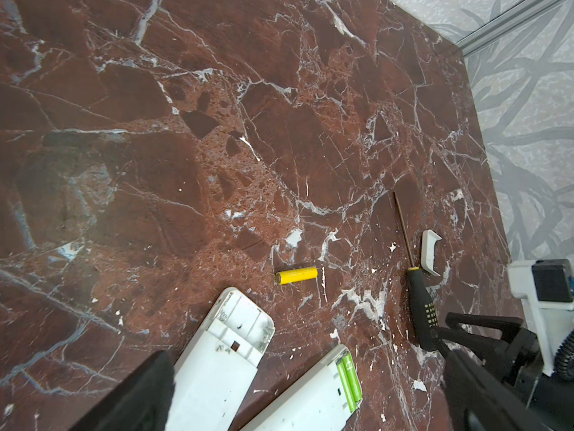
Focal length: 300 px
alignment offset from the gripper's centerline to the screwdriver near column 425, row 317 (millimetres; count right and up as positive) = (145, -199)
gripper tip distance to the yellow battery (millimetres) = 180
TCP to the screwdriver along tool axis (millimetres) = 203
